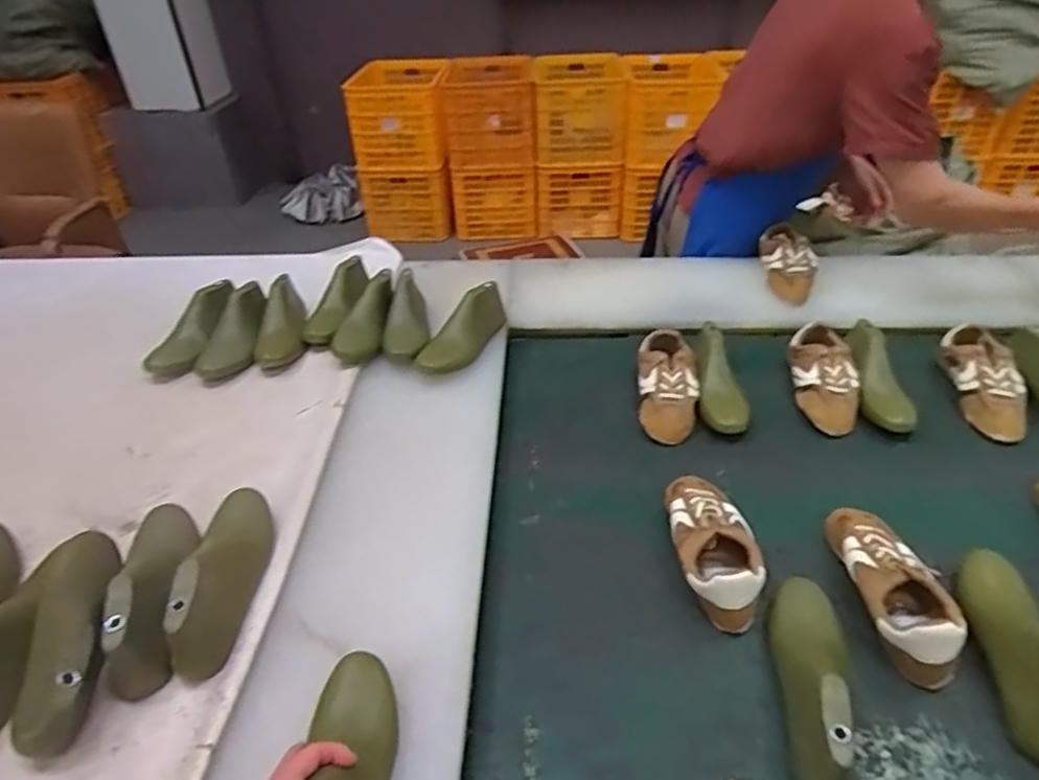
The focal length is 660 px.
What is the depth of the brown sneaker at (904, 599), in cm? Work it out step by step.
Opposite edges: (843, 507), (942, 687)
Physical size across the view ≈ 23.6 cm
Size in pixels = √((942 - 843)² + (687 - 507)²) = 205 px
Depth = focal length · physical size / size in pixels = 660 · 23.6 / 205 = 76.0 cm
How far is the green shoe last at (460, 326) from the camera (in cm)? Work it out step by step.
Opposite edges: (496, 284), (426, 373)
Physical size across the view ≈ 19.1 cm
Size in pixels = √((496 - 426)² + (373 - 284)²) = 113 px
Depth = focal length · physical size / size in pixels = 660 · 19.1 / 113 = 111.6 cm
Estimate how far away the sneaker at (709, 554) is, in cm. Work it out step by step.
Opposite edges: (682, 475), (745, 632)
Physical size across the view ≈ 20.8 cm
Size in pixels = √((745 - 682)² + (632 - 475)²) = 169 px
Depth = focal length · physical size / size in pixels = 660 · 20.8 / 169 = 81.2 cm
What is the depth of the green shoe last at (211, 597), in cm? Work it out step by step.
Opposite edges: (255, 490), (176, 675)
Physical size across the view ≈ 22.2 cm
Size in pixels = √((255 - 176)² + (675 - 490)²) = 201 px
Depth = focal length · physical size / size in pixels = 660 · 22.2 / 201 = 72.9 cm
